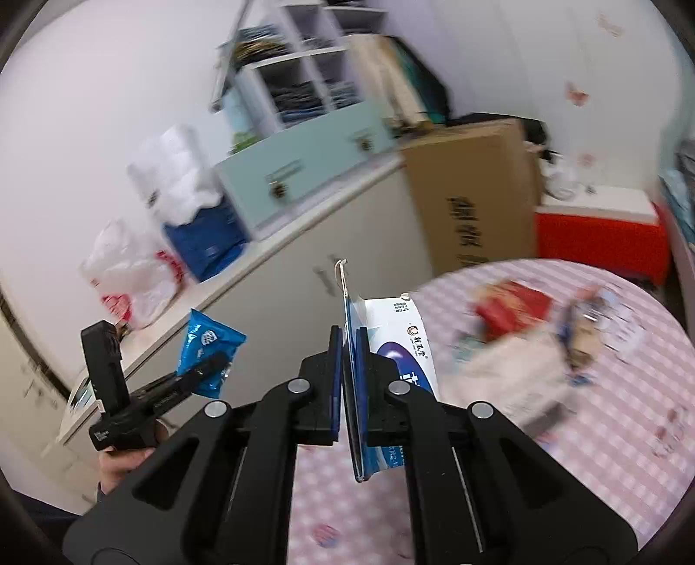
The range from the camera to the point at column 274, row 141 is seventy-nine centimetres.
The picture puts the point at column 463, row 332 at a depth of thirty-three centimetres.
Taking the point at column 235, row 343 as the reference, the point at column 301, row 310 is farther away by fifty-seven centimetres.
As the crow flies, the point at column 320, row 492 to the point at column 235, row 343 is nineteen centimetres.
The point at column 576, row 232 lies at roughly eighty-eight centimetres from the camera.
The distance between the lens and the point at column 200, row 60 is seventy-nine centimetres.
